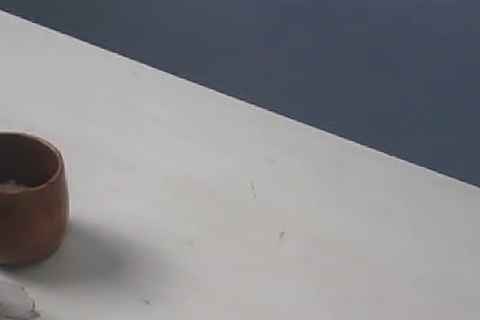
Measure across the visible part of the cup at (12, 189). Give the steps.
Actual size ≈ 9.3 cm
Opposite edges: (12, 133), (12, 265)
Apparent size = 265 - 133 = 132 px
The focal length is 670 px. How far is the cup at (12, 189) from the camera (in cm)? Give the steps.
Depth = focal length × actual size / apparent size = 670 × 9.3 / 132 = 47.2 cm
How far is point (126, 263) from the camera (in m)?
0.516
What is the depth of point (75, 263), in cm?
50.5
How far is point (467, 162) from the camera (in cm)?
95.1
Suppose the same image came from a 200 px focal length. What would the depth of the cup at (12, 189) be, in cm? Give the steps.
Depth = focal length × actual size / apparent size = 200 × 9.3 / 132 = 14.1 cm
